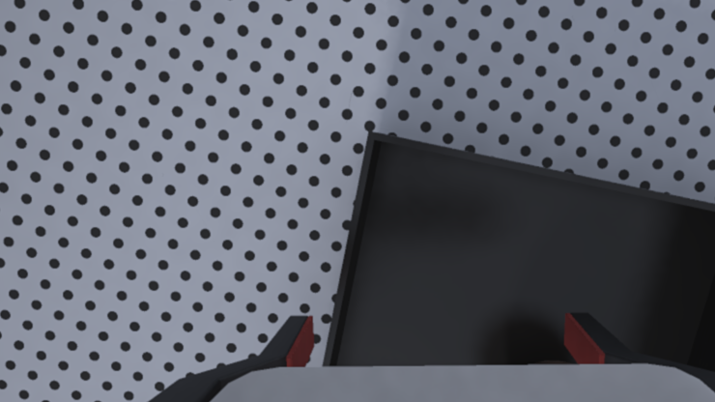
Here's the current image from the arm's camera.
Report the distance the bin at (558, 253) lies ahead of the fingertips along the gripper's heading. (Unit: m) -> Approximately 0.09 m.
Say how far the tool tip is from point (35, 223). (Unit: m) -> Approximately 0.25 m.
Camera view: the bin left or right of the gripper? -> Right.
